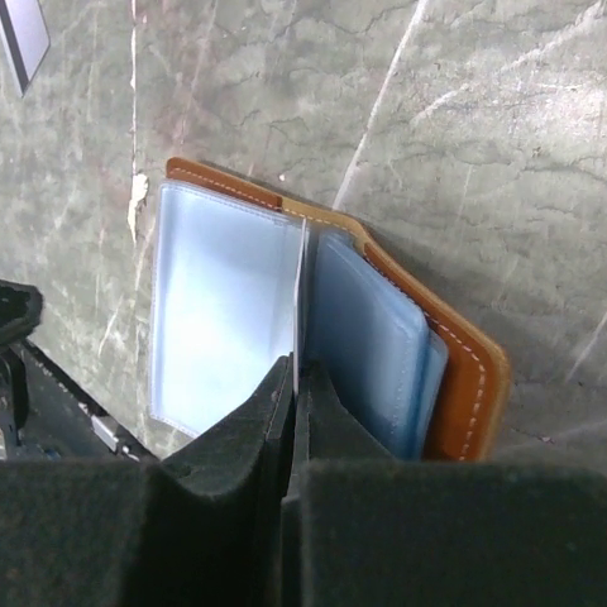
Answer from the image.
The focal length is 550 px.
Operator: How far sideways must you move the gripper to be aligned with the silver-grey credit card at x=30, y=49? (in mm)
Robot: left 148 millimetres
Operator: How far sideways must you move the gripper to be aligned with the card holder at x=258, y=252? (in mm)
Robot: left 14 millimetres
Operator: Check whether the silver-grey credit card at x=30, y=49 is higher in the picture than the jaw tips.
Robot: yes
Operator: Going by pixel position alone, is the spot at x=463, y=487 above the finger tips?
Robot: no
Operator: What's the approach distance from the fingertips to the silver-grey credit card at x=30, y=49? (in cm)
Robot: 20.2 centimetres
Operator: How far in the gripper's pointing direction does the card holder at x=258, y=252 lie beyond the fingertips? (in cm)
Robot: 3.7 centimetres
